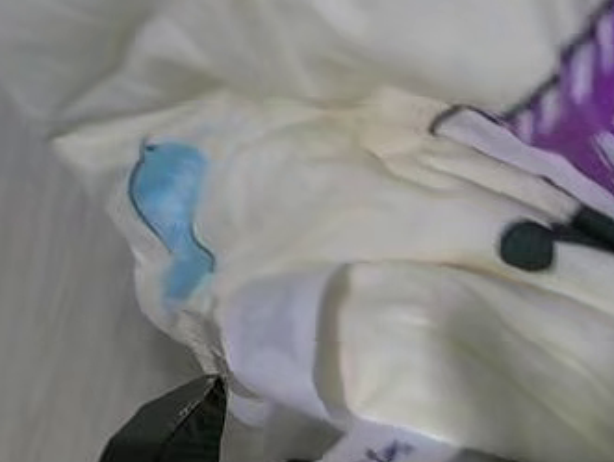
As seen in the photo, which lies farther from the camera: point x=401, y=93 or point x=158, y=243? Point x=158, y=243.
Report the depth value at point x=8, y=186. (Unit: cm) 84.0 cm.
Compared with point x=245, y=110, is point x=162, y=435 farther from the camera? No.
